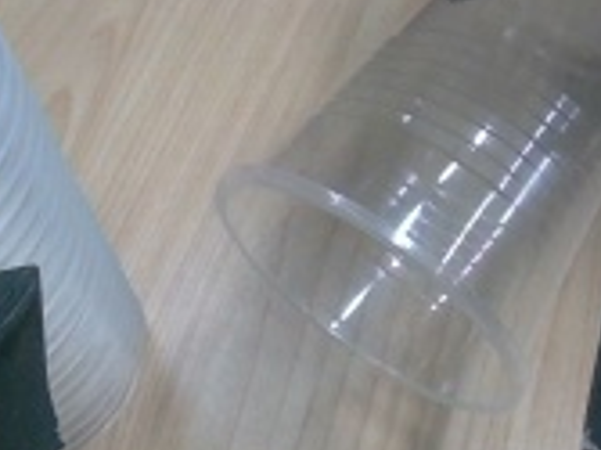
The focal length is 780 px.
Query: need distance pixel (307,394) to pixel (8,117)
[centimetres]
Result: 9.9 cm
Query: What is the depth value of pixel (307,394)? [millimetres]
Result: 194 mm
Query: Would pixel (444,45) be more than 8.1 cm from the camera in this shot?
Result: Yes
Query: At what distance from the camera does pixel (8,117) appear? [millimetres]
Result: 139 mm
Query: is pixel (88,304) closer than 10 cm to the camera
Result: No
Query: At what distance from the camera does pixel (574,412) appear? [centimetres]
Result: 18.4 cm
